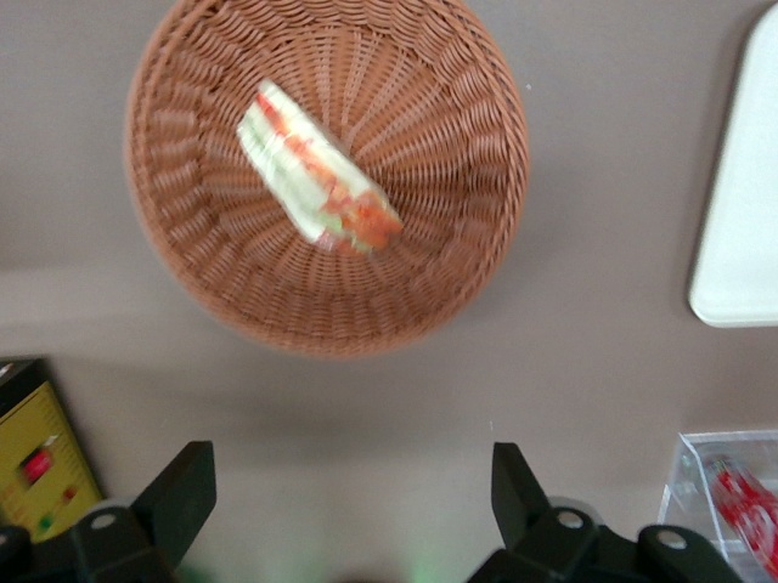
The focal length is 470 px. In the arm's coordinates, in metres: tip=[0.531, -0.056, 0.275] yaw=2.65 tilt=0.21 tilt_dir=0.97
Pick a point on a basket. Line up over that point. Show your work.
Basket: pixel (462, 260)
Where the gripper would land: (382, 246)
Error right in the picture ≈ 0.066 m
Error up in the picture ≈ -0.005 m
Picture right, in the arm's axes = (cos(yaw), sin(yaw)) = (cos(2.65), sin(2.65)) = (-0.882, 0.472)
Picture up, in the arm's axes = (-sin(yaw), cos(yaw)) = (-0.472, -0.882)
Move = error right · picture right + error up · picture up = 0.066 · (-0.882, 0.472) + (-0.005) · (-0.472, -0.882) = (-0.056, 0.036) m
Target = tip + move = (0.531, -0.056) + (-0.056, 0.036) = (0.475, -0.020) m
Length of the move = √((-0.056)² + 0.036²) = 0.067 m
Already lined up (within 0.02 m)? 0.067 ≥ 0.02, so no
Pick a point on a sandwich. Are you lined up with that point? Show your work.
Sandwich: pixel (317, 168)
Where the gripper would land: (382, 246)
Error right in the picture ≈ -0.036 m
Error up in the picture ≈ 0.077 m
Picture right, in the arm's axes = (cos(yaw), sin(yaw)) = (cos(2.65), sin(2.65)) = (-0.882, 0.472)
Picture up, in the arm's axes = (-sin(yaw), cos(yaw)) = (-0.472, -0.882)
Move = error right · picture right + error up · picture up = -0.036 · (-0.882, 0.472) + 0.077 · (-0.472, -0.882) = (-0.005, -0.085) m
Target = tip + move = (0.531, -0.056) + (-0.005, -0.085) = (0.526, -0.141) m
Length of the move = √((-0.005)² + (-0.085)²) = 0.085 m
Lined up (within 0.02 m)? 0.085 ≥ 0.02, so no
